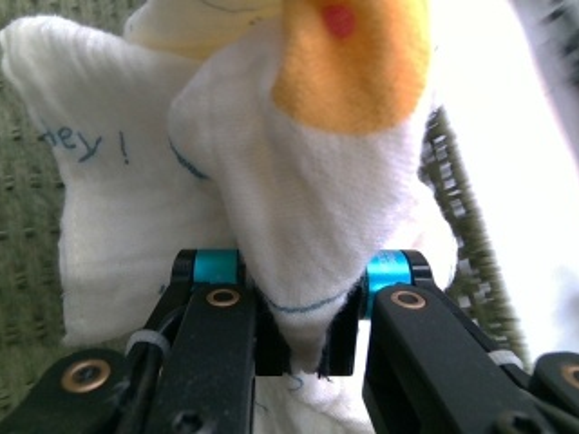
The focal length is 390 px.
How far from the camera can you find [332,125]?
6.8cm

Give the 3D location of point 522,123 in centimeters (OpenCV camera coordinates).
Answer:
(30.9, -12.5, 55.3)

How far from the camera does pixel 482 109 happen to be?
492 mm

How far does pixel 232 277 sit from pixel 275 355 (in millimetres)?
20

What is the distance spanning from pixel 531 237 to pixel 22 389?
50.7 centimetres

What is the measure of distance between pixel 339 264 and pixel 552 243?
0.53 metres

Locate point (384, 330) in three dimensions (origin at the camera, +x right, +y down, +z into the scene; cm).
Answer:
(1.6, 1.9, 6.9)

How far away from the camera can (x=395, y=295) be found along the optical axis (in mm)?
75

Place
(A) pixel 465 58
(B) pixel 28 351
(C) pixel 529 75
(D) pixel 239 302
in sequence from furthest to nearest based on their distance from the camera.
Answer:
(C) pixel 529 75 → (A) pixel 465 58 → (B) pixel 28 351 → (D) pixel 239 302

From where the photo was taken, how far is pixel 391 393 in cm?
7.1

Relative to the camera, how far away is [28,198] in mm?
172

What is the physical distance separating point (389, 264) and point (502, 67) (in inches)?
23.33

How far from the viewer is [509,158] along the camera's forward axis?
50.1 centimetres

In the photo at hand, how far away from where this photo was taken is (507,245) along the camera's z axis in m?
0.44

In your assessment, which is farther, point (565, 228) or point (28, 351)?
point (565, 228)

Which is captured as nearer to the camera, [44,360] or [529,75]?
[44,360]

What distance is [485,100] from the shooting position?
50.7cm

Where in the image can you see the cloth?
(295, 208)
